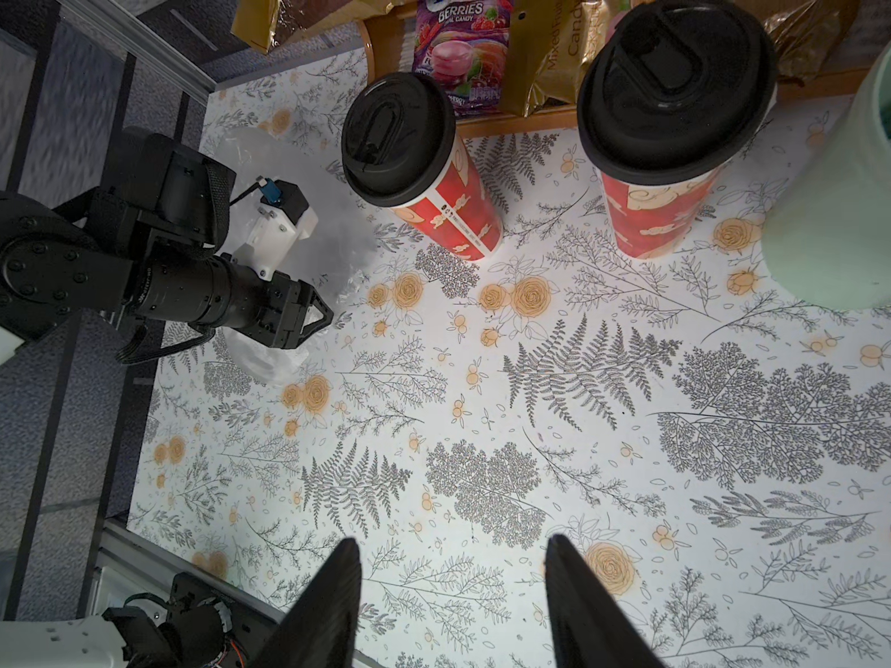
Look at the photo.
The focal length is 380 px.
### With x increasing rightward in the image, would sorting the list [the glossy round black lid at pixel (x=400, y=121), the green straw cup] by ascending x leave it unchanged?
yes

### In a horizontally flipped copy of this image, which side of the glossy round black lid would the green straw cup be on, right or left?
left

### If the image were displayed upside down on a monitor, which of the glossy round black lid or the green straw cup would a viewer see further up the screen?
the green straw cup

